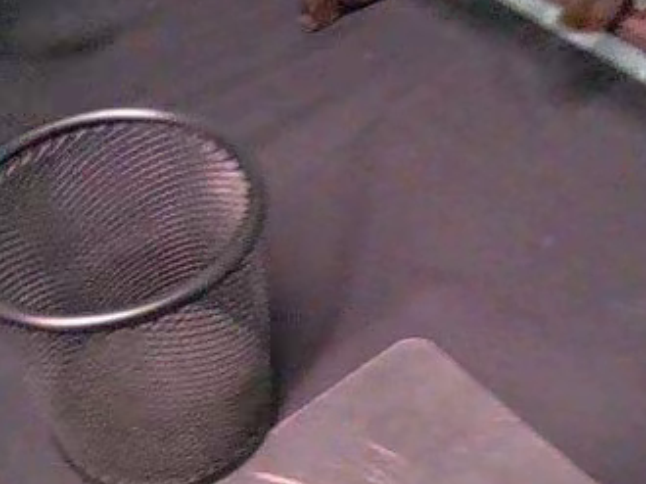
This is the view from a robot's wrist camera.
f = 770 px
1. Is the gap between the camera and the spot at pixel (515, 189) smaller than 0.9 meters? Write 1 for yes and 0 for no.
1
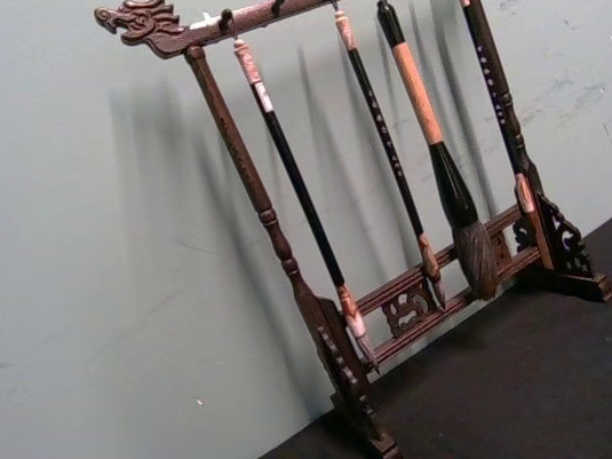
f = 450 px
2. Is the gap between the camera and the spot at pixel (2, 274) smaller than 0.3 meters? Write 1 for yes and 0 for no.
0
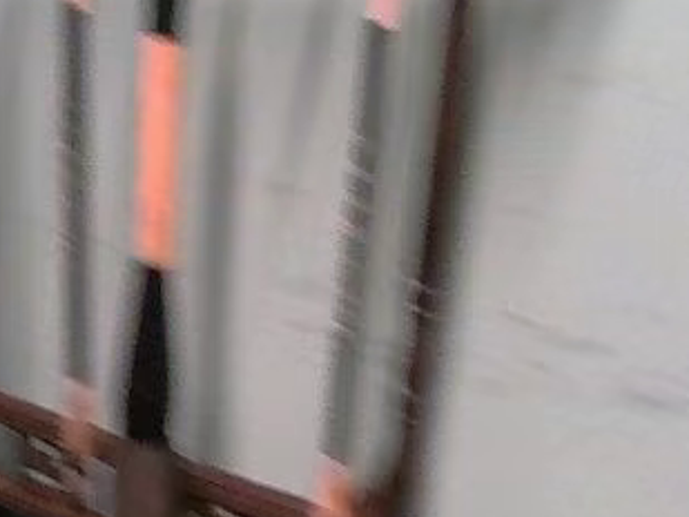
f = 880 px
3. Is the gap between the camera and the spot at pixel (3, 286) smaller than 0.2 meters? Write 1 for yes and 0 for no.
0
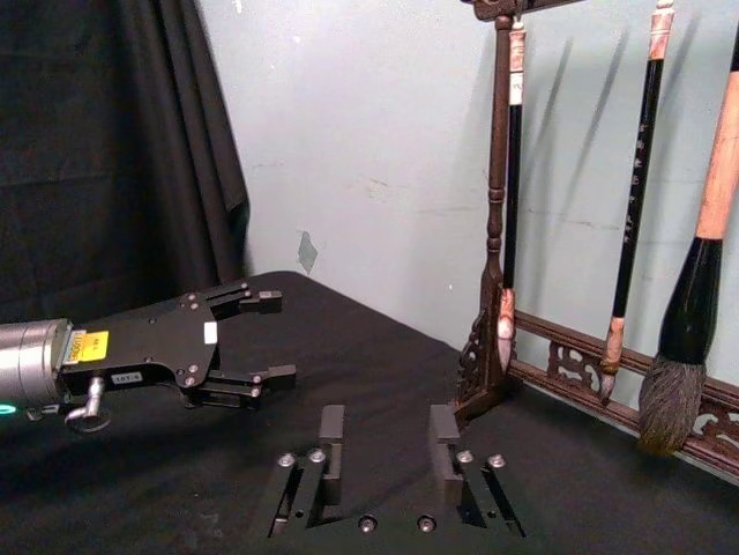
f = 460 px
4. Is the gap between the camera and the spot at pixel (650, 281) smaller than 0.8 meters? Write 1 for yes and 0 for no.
1
